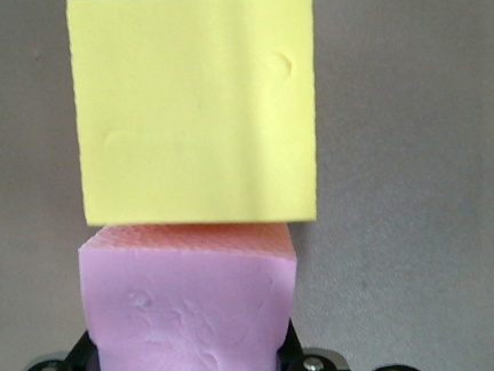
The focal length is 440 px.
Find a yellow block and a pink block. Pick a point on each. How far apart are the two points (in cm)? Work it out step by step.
Yellow block: pixel (194, 80), depth: about 11.0 cm
Pink block: pixel (188, 304), depth: about 12.1 cm
Difference across the image: about 5.9 cm
Depth difference = 12.1 - 11.0 = 1.1 cm
Distance = sqrt(difference across the image^2 + depth difference^2) = sqrt(5.9^2 + 1.1^2) = 6.0 cm
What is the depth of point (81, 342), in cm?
13.1
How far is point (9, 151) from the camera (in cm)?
17.7
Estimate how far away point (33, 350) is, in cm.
19.0
